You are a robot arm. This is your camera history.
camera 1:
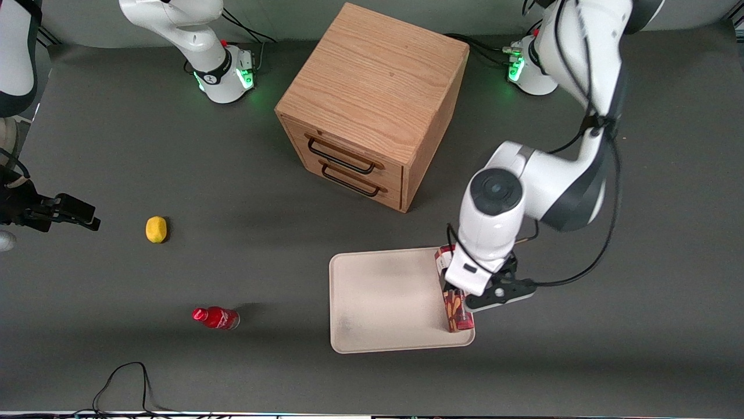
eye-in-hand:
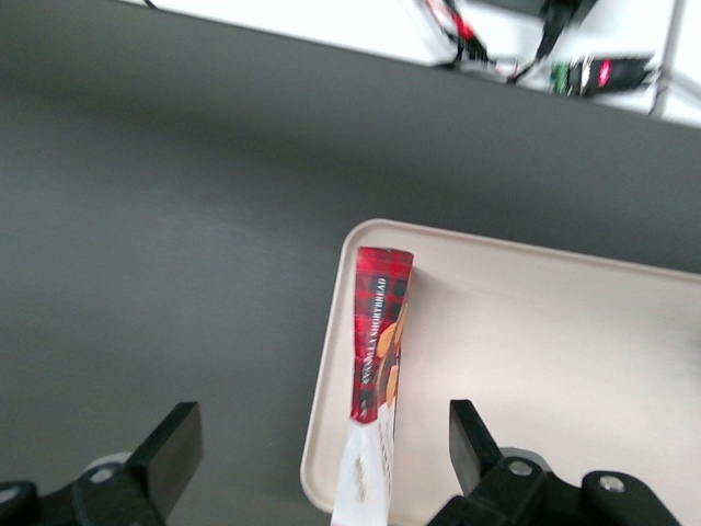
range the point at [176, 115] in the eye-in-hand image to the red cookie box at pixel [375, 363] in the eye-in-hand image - 32 centimetres.
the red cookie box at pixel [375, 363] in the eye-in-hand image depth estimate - 29 centimetres.
